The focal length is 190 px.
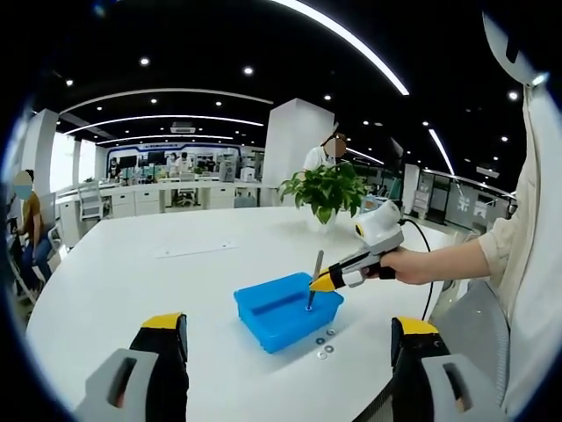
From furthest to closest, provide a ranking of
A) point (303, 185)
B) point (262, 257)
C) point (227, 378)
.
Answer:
point (303, 185) > point (262, 257) > point (227, 378)

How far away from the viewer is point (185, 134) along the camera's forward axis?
4531mm

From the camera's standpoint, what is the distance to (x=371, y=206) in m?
0.78

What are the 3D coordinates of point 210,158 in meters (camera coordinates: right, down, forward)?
(-2.575, -2.193, 5.169)

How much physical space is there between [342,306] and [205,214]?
0.86 meters

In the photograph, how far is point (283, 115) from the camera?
295.3 centimetres

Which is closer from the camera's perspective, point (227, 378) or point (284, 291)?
point (227, 378)

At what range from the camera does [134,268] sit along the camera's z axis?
0.36m

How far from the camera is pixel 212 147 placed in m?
5.12

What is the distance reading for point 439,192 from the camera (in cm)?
415.2

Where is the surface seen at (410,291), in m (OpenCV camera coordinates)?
(0.337, 0.180, 0.423)

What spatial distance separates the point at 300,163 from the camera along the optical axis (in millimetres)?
2996

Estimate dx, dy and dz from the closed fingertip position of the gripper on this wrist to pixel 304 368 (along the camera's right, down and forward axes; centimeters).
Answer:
(1.5, 15.0, 10.0)

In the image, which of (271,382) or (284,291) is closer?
(271,382)

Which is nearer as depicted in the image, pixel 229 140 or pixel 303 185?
pixel 303 185

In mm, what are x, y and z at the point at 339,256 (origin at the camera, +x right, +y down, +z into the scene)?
(166, 98, 622)

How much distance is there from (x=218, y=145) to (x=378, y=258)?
20.054 ft

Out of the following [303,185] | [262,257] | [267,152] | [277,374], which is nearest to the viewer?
[277,374]

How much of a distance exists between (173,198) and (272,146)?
2.82m

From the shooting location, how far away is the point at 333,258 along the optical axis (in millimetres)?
606

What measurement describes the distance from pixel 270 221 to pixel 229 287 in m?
0.59

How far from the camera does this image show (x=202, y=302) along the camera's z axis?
32.5 cm

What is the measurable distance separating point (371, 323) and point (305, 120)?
3206 millimetres

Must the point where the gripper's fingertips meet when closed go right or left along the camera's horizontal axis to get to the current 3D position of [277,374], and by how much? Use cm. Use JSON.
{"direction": "left", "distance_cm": 2.3}

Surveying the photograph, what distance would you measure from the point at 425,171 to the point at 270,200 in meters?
4.78

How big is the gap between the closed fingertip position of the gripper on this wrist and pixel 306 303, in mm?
270

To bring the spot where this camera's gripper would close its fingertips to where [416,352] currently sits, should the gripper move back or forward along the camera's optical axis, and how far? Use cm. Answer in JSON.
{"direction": "back", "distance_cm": 6.0}
